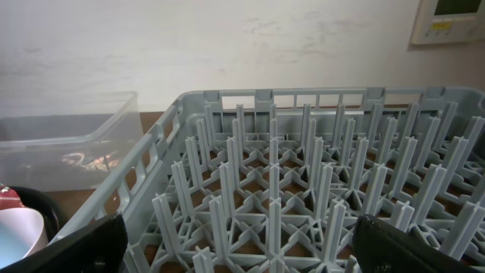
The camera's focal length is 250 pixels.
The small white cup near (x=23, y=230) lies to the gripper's left.
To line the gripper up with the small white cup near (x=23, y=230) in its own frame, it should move 23.8cm to the left and 13.3cm down.
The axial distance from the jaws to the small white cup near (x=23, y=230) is 12.6cm.
